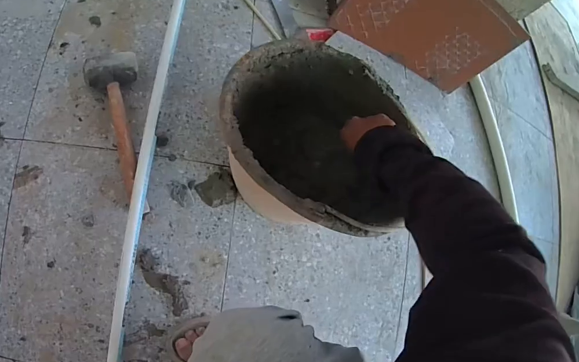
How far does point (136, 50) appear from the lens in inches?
23.30

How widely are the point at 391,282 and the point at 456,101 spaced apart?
528 mm

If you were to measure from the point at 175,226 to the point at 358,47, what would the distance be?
56.3cm

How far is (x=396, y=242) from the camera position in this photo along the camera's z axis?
741 mm

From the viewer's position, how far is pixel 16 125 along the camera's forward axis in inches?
19.17

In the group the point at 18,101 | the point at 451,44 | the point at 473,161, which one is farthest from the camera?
the point at 473,161

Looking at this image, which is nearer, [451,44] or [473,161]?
[451,44]

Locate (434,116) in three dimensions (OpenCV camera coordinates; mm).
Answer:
(374, -167, 843)

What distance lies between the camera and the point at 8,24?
1.642ft

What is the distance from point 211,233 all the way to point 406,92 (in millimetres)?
561

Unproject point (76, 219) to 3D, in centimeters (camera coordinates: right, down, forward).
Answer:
(-34.4, 5.8, 50.4)

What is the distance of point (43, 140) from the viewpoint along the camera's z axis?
0.504m

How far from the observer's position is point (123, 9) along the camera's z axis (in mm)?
599

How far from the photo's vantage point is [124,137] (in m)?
0.530

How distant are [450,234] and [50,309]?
1.909 ft

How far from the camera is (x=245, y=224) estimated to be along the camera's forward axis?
61.9cm

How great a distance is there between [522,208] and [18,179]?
127.1 centimetres

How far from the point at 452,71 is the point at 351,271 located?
0.551 meters

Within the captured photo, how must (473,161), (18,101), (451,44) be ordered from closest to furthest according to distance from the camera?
(18,101)
(451,44)
(473,161)

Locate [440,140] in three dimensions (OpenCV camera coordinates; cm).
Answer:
(37.6, -10.7, 82.1)

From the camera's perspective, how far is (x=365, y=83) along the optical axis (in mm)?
523

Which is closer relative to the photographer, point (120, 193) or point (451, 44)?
point (120, 193)
